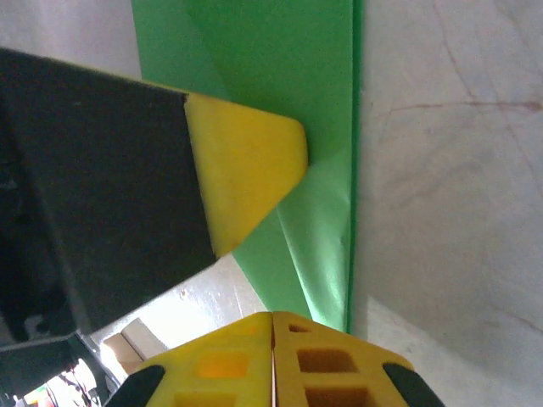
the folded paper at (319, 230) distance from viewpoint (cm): 10.1
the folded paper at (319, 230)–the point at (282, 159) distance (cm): 2.9
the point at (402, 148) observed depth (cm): 7.8
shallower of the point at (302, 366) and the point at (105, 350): point at (302, 366)
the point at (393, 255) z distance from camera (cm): 8.8
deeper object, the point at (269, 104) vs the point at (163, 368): point at (269, 104)
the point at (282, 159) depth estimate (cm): 8.3
